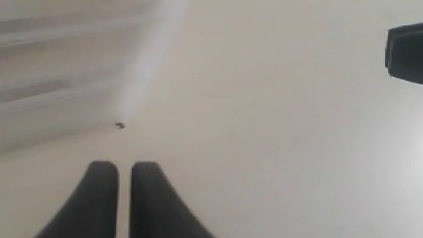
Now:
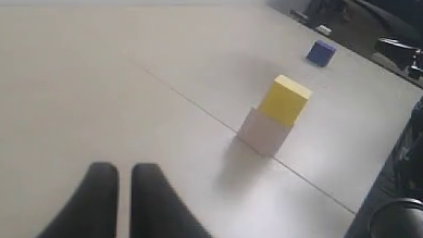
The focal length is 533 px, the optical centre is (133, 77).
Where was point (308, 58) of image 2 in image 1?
out of view
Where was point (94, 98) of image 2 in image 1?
[369, 93]
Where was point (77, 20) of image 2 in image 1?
out of view
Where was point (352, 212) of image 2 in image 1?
out of view
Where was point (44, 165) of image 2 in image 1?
[315, 194]
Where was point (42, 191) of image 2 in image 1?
[316, 233]
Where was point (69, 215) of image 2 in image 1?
on the gripper
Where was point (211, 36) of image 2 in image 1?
out of view
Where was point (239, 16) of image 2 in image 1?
out of view
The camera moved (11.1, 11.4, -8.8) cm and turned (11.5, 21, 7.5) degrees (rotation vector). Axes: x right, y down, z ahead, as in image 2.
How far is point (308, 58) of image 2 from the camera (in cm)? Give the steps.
Same point in image 1: out of view, so can't triangulate
Depth by eye ≈ 161.9 cm
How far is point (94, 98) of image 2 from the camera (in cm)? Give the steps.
Same point in image 1: (369, 93)
Lens distortion: small
Corrected for the turn = (369, 93) rotated by (-11.5, -21, -7.5) degrees = (169, 180)
Parallax in y = 180 − 98 = 82 px
Pixels from centre = 180 − 77 = 103 px
Depth = (focal length × move down − pixels from centre × move ahead) ÷ parallax = (533 × 11.4 − 103 × (-8.8)) ÷ 82 = (6076.2 − (-906.4)) ÷ 82 = 6982.6 ÷ 82 = 85.2 cm
